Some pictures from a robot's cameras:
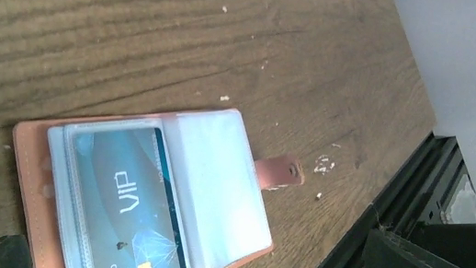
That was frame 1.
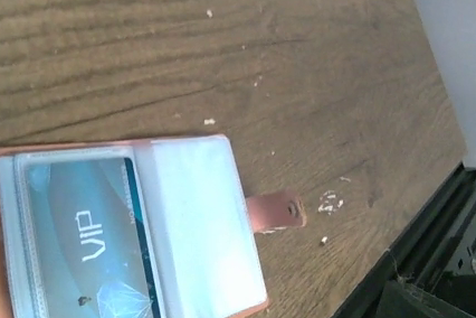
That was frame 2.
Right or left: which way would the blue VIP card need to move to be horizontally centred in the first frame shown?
right
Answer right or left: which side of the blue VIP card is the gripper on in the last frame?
right
